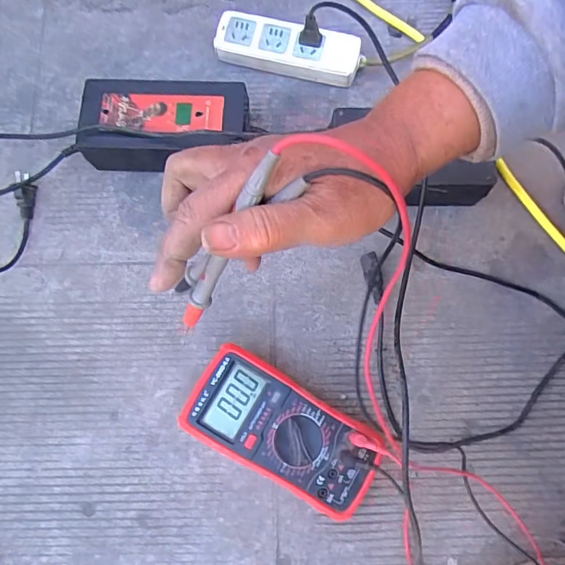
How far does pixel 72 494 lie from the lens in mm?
463

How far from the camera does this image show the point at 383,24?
583mm

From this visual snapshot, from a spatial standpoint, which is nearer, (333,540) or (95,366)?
(333,540)

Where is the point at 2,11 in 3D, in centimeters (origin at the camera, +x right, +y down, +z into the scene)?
(-35.8, -34.7, 60.2)

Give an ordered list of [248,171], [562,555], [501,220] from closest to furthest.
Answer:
[248,171], [562,555], [501,220]

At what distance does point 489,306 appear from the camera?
0.498 meters

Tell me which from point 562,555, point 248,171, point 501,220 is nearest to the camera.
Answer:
point 248,171

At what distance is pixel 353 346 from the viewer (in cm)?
49.2

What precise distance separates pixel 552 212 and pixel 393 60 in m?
0.256

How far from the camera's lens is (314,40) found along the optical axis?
1.752ft

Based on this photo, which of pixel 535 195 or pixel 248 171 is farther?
pixel 535 195

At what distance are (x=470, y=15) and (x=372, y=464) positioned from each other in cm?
34.9

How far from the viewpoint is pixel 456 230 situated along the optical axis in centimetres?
51.8

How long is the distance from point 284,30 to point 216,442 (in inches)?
18.00

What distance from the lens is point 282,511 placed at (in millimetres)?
456

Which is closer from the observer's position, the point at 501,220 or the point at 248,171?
the point at 248,171

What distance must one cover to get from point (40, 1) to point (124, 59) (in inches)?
5.74

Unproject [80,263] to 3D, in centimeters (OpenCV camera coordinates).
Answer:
(-22.3, -2.1, 51.9)

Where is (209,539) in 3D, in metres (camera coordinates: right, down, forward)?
(-0.070, 0.246, 0.450)

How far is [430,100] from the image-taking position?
0.761ft

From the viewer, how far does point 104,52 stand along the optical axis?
0.582 meters

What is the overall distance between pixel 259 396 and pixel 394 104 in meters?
0.289

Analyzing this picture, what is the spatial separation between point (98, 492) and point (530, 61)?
49.4cm
